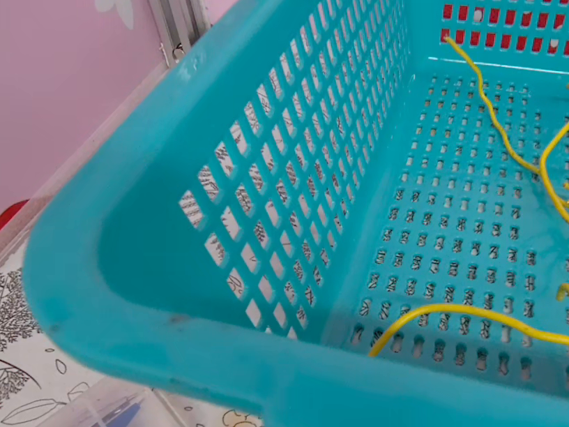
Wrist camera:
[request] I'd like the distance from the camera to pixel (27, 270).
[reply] 0.100 meters
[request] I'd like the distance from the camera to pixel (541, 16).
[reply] 0.318 meters
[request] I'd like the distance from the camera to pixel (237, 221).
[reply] 0.154 meters
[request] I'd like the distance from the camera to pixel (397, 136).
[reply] 0.295 meters
